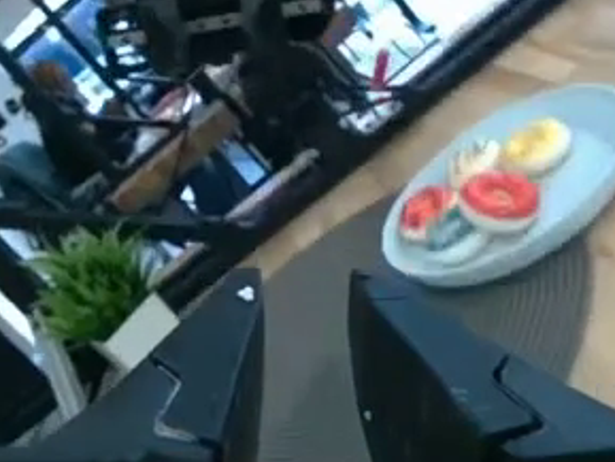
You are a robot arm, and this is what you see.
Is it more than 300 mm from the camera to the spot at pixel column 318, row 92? Yes
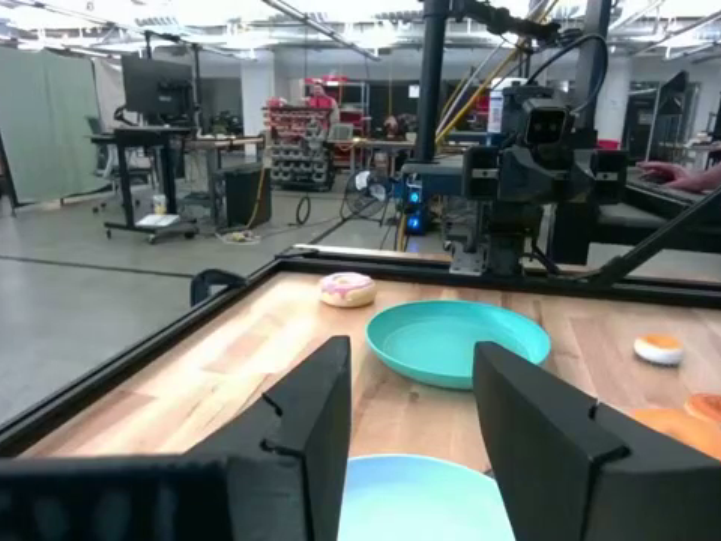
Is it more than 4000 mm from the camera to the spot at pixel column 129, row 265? No
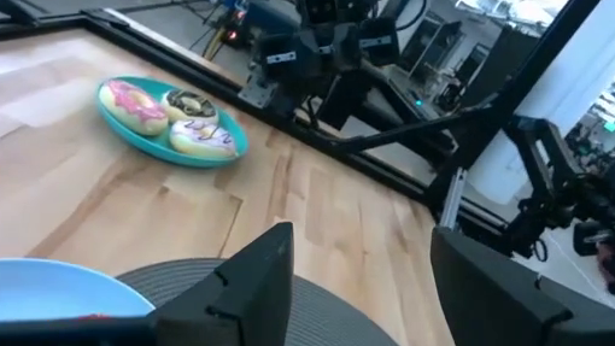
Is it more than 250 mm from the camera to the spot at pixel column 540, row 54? Yes
